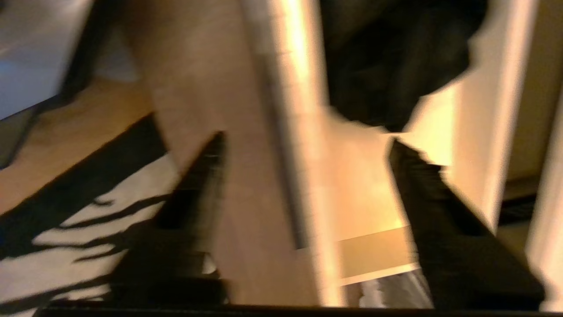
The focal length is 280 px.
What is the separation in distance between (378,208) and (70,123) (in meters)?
0.581

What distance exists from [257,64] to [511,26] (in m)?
0.426

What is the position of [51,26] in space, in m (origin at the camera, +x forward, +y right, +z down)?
(0.307, -0.252, -0.145)

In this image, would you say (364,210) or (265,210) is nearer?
(364,210)

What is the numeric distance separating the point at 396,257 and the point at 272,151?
0.367m

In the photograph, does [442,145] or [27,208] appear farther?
[27,208]

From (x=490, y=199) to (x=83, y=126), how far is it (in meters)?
0.674

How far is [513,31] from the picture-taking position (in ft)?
0.748

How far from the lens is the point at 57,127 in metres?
0.545

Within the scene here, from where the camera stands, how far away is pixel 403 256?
353 millimetres

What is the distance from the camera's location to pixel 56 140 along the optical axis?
1.810 ft

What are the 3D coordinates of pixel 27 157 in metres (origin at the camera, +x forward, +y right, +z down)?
(0.551, -0.498, -0.004)

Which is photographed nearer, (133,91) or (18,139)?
(18,139)

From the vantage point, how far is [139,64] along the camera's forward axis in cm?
53.7

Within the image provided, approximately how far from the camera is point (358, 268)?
35.3cm

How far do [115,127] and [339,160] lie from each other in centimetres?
46.9

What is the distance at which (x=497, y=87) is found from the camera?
0.253 metres

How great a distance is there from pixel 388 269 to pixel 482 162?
0.161 m

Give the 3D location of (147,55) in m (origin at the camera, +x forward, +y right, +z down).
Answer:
(0.533, -0.254, -0.196)

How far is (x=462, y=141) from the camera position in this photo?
1.042 feet

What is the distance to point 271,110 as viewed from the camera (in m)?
0.613
